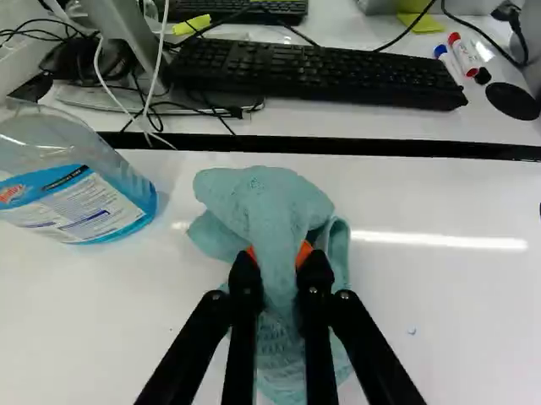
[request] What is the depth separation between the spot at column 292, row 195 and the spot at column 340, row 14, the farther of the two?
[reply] 292 millimeters farther.
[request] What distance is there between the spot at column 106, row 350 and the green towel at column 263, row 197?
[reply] roughly 220 millimeters
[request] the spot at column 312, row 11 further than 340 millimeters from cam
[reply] Yes
